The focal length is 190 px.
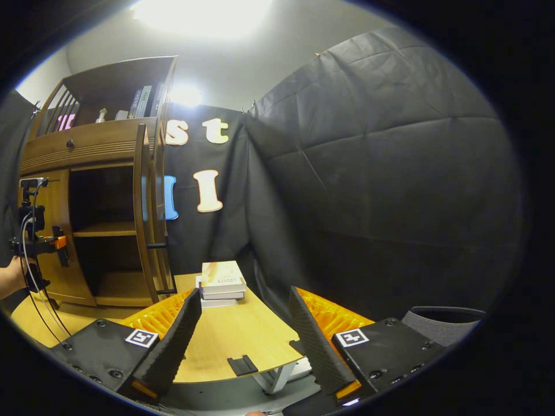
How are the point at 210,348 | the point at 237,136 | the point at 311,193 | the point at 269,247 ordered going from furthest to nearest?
the point at 237,136 → the point at 269,247 → the point at 311,193 → the point at 210,348

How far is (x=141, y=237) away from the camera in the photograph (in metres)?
0.196

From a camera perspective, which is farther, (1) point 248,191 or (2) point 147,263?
(1) point 248,191

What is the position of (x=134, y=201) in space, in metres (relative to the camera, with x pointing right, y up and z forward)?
(-0.183, 0.011, 0.189)

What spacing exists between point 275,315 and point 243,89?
78.15 inches

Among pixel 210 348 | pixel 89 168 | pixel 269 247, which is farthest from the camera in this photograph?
pixel 269 247

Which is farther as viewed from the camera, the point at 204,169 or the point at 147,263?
the point at 204,169

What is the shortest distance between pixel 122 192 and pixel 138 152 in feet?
1.963

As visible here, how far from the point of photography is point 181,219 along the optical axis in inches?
44.16

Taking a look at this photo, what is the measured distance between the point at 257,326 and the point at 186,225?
0.901 metres

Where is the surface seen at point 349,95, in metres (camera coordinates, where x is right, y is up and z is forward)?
(0.278, 0.448, 0.516)

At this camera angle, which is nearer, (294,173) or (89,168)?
(89,168)

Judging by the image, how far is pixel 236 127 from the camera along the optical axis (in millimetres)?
1387

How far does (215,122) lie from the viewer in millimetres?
1298

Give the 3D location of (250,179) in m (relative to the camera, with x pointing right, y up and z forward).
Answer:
(-0.180, 0.223, 1.247)

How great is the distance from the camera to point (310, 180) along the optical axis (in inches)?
30.00

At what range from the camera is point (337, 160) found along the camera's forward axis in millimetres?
616

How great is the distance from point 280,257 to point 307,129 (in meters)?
0.775

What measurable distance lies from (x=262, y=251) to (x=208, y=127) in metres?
1.122

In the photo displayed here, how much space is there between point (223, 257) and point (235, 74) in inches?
76.48

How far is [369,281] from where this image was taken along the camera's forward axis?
51.8 centimetres

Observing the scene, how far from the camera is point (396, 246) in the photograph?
439 millimetres

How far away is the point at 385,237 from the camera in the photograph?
1.545ft
